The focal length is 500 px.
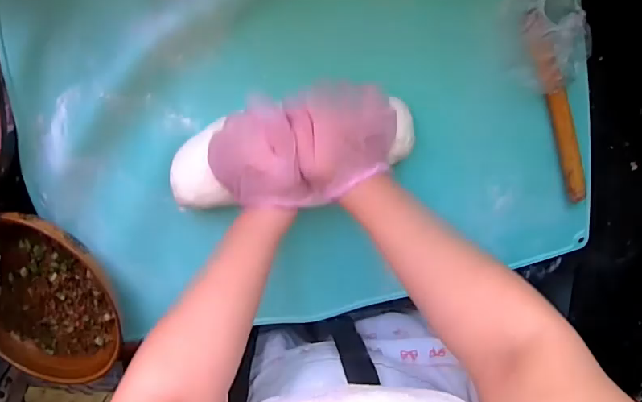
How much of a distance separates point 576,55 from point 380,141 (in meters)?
0.260

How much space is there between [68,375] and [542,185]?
2.208 feet

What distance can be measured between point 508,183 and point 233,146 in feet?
1.114

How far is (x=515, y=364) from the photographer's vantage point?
33.3cm

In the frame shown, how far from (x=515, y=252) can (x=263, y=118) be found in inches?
15.05

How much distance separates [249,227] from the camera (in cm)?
45.5

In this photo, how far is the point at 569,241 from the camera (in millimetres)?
617

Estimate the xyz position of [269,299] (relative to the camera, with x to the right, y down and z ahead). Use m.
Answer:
(-0.056, 0.111, 0.549)

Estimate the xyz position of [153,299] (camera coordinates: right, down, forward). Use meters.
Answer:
(-0.205, 0.126, 0.585)

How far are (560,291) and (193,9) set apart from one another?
2.148ft

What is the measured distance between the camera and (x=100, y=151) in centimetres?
52.5

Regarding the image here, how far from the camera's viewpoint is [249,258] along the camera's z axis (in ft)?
1.444

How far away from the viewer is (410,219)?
43.1 cm

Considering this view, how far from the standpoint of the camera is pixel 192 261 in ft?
1.891

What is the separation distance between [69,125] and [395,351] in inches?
18.41

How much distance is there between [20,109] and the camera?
18.97 inches

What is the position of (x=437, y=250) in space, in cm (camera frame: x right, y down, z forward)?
(9.6, 4.2, 40.2)

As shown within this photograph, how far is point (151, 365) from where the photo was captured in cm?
35.1
